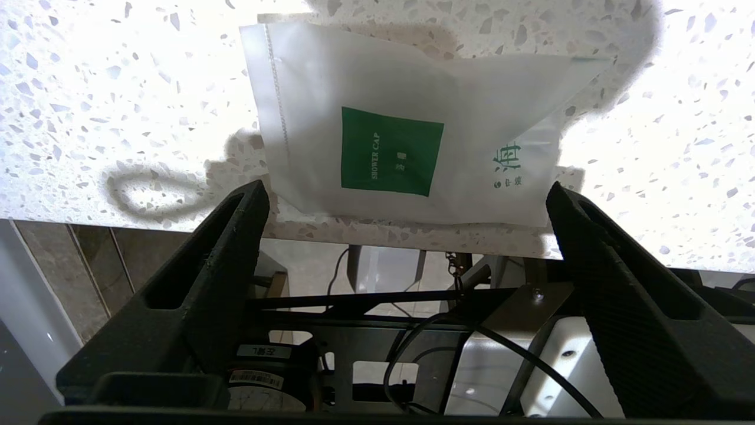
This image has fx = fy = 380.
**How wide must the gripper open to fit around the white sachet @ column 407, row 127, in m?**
It measures about 0.057 m.

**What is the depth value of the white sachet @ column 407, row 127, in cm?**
12.0 cm, roughly.

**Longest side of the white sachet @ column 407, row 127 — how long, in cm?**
close to 9.9 cm

